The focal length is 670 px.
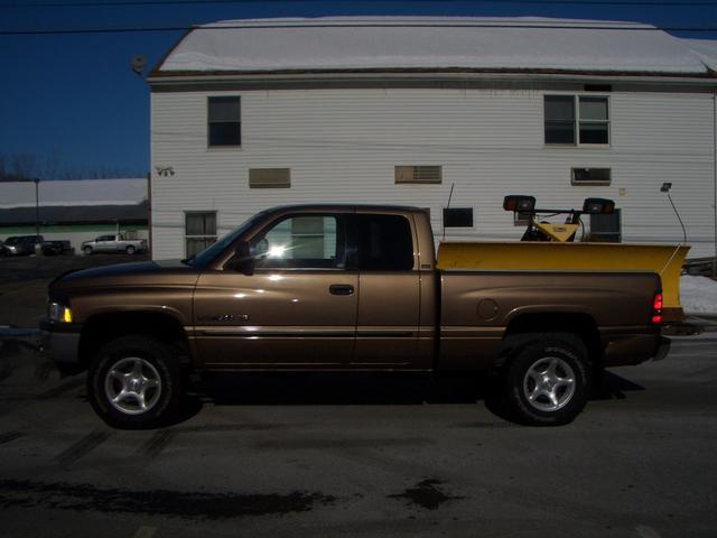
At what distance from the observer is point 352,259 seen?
19.2 feet

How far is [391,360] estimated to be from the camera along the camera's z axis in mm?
5844

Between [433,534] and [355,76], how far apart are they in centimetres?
1548

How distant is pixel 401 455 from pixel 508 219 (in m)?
14.0

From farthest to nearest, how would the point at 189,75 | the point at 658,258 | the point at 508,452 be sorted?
the point at 189,75 > the point at 658,258 > the point at 508,452

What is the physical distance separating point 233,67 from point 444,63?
18.7ft

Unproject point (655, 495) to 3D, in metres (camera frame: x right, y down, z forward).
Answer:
(1.95, 1.49, 4.42)

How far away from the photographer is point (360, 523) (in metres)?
4.02

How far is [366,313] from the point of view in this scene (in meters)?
5.75

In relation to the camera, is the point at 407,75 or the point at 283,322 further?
the point at 407,75

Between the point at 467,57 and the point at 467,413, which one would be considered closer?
the point at 467,413

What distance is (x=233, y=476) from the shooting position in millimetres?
4777

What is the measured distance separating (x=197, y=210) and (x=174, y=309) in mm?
13023

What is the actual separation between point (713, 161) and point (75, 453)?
18.8 m

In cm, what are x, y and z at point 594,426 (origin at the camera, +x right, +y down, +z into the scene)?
(212, 141, 605)

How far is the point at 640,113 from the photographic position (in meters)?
18.7

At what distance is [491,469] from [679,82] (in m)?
17.0

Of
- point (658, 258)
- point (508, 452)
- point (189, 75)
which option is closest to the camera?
point (508, 452)

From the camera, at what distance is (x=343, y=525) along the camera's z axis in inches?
157

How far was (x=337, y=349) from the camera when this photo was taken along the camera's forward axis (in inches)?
227

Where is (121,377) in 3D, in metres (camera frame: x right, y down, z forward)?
(-2.03, 0.93, 5.77)

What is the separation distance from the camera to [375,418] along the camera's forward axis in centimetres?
629
